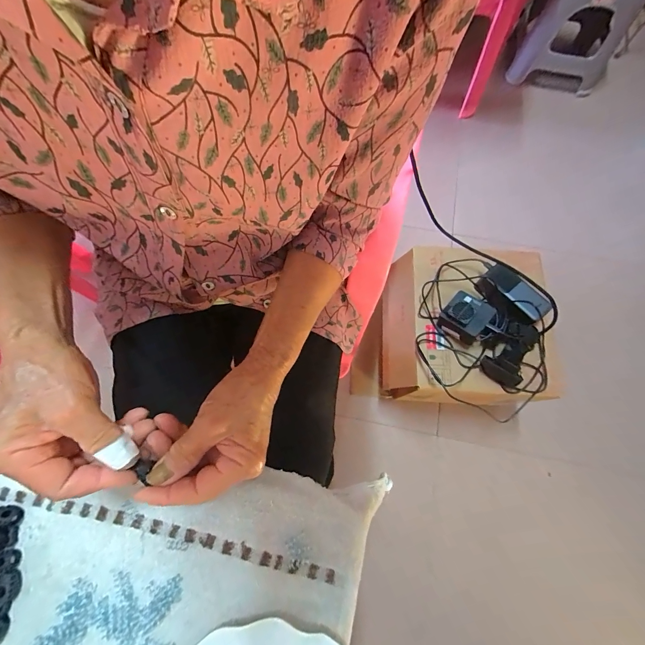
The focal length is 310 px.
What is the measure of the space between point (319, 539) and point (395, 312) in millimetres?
511

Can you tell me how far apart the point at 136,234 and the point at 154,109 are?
0.134 meters

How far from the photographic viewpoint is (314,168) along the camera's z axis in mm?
232

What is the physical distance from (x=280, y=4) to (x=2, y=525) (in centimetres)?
43.7

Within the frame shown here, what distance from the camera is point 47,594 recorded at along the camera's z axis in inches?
10.45

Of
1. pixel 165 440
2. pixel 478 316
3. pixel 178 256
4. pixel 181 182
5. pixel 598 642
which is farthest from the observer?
pixel 598 642

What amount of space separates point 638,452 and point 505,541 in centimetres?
47.3

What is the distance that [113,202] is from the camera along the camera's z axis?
24.7 cm

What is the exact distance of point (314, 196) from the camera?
0.846ft

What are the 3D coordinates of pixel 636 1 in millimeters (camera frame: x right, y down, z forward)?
(921, -943, 904)

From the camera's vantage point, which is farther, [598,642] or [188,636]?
[598,642]

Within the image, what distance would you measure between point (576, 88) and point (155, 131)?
1611mm

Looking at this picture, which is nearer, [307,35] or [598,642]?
[307,35]

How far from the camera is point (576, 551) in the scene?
711 millimetres

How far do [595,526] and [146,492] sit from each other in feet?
3.246

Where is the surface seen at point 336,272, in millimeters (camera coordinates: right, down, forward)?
(15, -54, 334)

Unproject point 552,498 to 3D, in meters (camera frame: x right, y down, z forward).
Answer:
(0.532, 0.406, 0.711)

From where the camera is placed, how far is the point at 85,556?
0.902 feet

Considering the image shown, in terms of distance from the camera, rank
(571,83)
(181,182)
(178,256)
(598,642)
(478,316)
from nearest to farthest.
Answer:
(181,182) → (178,256) → (478,316) → (598,642) → (571,83)

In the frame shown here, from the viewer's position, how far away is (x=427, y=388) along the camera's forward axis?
23.25 inches

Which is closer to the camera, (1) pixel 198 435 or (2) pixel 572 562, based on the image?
(1) pixel 198 435

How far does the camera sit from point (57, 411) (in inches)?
8.15

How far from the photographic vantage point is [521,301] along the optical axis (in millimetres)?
583
